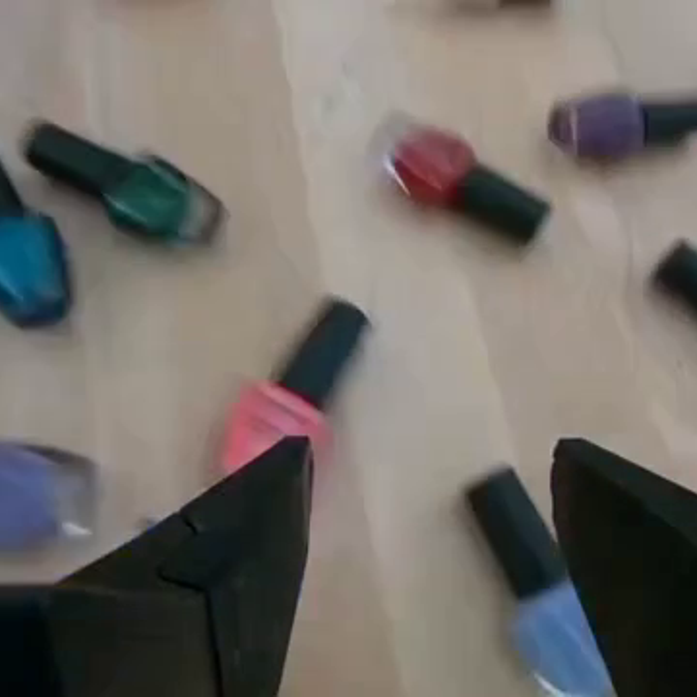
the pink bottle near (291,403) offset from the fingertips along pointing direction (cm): 4.9
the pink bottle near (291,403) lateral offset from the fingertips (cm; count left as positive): +3.0
